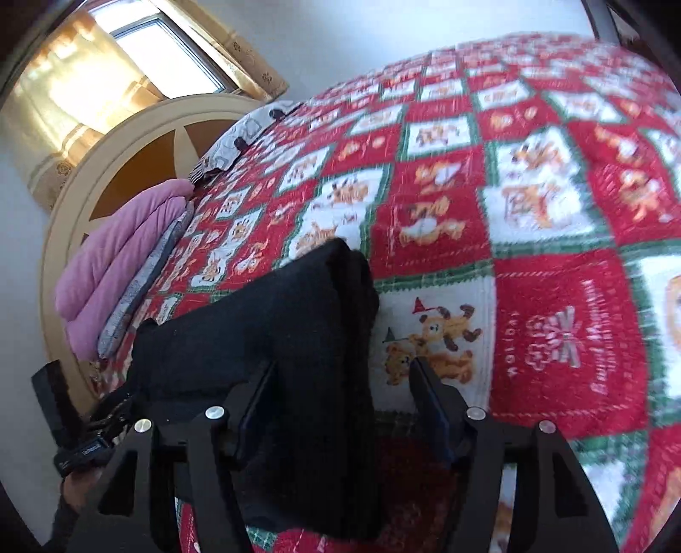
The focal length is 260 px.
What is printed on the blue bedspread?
The bedspread is red, with teddy bears.
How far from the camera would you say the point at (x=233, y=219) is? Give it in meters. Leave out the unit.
0.396
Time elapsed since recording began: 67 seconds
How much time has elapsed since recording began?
67 seconds have elapsed since recording began.
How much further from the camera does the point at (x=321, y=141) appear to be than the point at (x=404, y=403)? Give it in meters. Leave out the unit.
0.271
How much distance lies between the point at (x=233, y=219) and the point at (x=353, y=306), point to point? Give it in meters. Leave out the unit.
0.354
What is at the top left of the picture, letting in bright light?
It is a window.
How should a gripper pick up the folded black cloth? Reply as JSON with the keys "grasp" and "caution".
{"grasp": "pinch the folded layers together and lift gently", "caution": "avoid catching the bedding underneath"}
